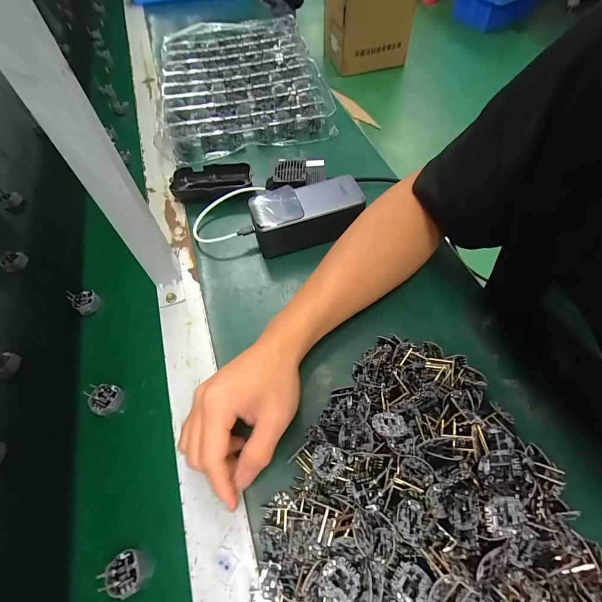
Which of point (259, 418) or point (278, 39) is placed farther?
point (278, 39)

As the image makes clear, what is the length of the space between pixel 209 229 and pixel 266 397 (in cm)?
27.0

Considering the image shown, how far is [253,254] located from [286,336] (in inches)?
6.32

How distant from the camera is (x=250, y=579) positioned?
0.244 m

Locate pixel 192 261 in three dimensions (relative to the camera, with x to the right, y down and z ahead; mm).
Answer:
(-133, -48, 408)

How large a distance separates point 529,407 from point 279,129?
48.7 centimetres

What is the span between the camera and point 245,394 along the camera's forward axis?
247mm

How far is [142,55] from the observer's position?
2.289 feet

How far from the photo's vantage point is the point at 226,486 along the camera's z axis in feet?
0.780

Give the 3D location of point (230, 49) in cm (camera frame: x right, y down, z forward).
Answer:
(-13.5, -48.1, 64.5)

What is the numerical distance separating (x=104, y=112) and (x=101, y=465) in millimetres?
605

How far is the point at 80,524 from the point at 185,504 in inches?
3.70

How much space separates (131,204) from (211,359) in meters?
0.164

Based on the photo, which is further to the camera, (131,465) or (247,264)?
(247,264)

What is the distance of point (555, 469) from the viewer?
24.9 centimetres

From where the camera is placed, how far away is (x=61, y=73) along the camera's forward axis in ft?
0.693

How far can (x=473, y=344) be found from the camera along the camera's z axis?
0.336m

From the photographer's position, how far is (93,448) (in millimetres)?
314

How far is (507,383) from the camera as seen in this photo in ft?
1.025

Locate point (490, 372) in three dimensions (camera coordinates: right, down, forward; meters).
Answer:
(0.181, 0.068, 0.321)

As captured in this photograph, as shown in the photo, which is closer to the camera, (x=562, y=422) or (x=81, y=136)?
(x=81, y=136)

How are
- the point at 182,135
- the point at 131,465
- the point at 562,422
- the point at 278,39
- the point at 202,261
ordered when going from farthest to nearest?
the point at 278,39 → the point at 182,135 → the point at 202,261 → the point at 131,465 → the point at 562,422

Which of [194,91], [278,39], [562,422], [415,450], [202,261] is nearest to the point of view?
[415,450]
